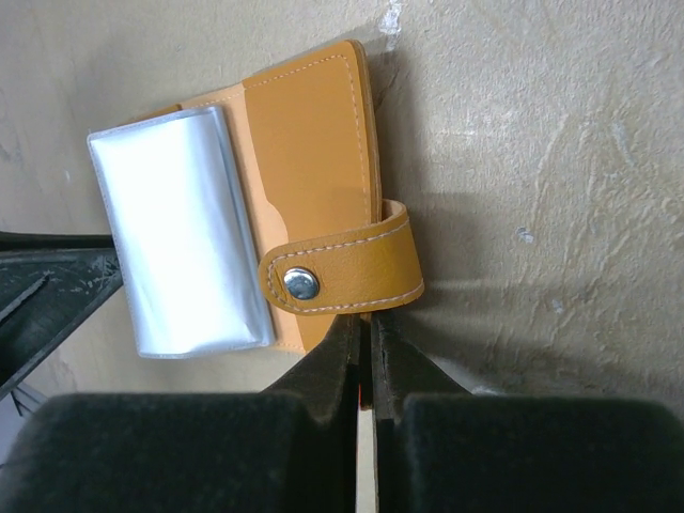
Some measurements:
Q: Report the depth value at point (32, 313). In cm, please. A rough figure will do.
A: 20
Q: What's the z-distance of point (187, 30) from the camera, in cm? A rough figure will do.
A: 18
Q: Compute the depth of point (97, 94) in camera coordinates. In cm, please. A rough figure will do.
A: 24
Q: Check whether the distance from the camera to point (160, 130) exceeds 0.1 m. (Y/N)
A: Y
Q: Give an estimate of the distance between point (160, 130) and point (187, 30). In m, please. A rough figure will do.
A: 0.04
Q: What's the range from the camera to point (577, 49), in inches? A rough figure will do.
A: 4
